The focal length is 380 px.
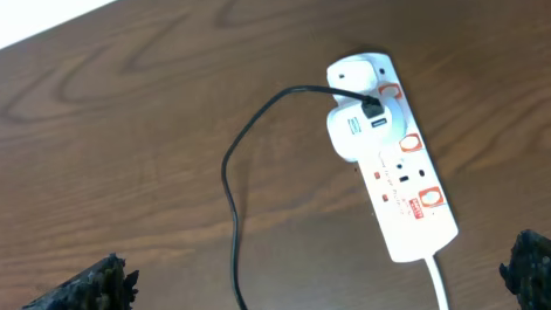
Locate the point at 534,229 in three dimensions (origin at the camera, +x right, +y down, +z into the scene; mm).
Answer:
(235, 68, 328)

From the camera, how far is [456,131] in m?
0.363

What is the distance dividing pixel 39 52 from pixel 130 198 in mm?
261

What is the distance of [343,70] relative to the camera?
0.380m

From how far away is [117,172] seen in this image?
467mm

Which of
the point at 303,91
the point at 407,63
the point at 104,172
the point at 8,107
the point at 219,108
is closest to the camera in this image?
the point at 407,63

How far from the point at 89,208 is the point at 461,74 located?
44.6 centimetres

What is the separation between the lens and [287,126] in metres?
0.415

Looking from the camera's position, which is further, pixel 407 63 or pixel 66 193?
pixel 66 193

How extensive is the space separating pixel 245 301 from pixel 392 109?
0.791 ft

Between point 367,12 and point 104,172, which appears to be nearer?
point 367,12

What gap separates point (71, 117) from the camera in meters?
0.502

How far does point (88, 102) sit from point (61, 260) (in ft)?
0.635

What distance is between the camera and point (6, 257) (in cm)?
49.2

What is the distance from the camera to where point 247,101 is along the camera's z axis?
0.435 meters

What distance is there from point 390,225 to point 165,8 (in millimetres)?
382

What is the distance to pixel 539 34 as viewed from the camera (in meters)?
0.353

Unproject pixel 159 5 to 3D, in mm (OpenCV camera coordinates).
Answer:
(-149, -194, 495)

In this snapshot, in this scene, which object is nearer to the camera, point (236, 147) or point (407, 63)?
point (407, 63)

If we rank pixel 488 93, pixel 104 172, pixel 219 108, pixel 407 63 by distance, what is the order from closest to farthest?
pixel 488 93, pixel 407 63, pixel 219 108, pixel 104 172

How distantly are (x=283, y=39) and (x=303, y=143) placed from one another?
126 millimetres

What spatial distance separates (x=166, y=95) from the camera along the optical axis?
46.7 cm

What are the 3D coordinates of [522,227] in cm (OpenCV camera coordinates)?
(22.6, 6.7, 33.1)
